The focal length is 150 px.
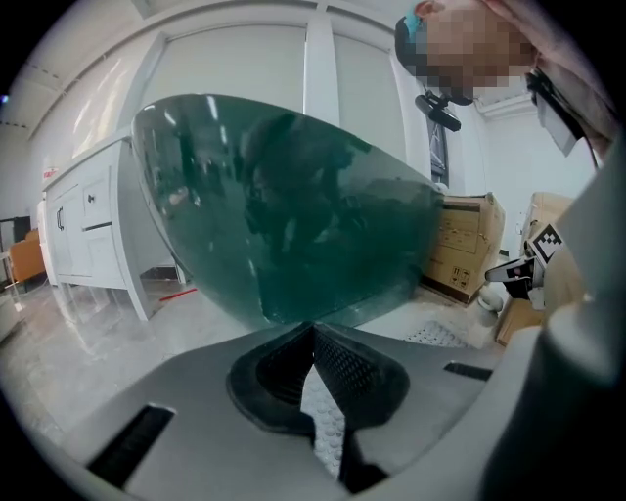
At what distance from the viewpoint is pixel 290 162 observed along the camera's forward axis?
21.3 centimetres

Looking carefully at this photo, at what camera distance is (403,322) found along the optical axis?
1.621ft

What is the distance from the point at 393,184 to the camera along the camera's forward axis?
312mm

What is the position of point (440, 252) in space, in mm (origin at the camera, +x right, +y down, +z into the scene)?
(680, 11, 642)

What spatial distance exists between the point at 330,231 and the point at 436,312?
2.128 feet

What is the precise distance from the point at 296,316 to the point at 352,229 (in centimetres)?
24.8

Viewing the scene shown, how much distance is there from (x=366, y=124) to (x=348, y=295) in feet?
4.595

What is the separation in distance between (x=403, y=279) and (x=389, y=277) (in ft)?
0.346

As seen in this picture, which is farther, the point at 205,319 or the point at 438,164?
the point at 438,164

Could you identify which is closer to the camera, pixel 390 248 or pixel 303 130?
pixel 303 130

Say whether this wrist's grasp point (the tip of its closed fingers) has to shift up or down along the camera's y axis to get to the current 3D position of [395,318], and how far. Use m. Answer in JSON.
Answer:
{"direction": "down", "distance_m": 0.220}

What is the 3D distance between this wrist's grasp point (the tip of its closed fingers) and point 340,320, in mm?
371

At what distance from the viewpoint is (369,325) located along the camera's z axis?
0.497 metres

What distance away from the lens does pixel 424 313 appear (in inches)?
20.84

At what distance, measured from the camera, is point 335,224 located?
29.0cm

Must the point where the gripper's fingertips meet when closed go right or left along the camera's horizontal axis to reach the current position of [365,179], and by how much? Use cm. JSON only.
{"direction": "right", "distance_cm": 10.1}

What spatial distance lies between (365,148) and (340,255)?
0.231 meters

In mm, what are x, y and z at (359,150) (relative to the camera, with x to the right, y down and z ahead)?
(91, -194, 247)

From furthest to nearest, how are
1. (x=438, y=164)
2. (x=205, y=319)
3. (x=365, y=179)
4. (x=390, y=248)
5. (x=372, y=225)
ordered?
(x=438, y=164)
(x=205, y=319)
(x=390, y=248)
(x=372, y=225)
(x=365, y=179)

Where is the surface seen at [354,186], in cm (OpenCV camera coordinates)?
(8.4, -12.7, 27.4)

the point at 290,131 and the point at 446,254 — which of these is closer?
the point at 290,131

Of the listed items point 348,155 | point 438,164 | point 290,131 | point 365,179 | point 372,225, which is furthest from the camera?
point 438,164

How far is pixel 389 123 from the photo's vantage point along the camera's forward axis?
1042 mm

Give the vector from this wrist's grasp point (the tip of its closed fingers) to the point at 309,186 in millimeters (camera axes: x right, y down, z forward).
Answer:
(-12, -163, 130)

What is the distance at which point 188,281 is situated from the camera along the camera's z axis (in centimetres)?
80.6

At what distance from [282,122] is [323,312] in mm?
420

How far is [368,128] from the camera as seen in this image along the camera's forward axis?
1018 mm
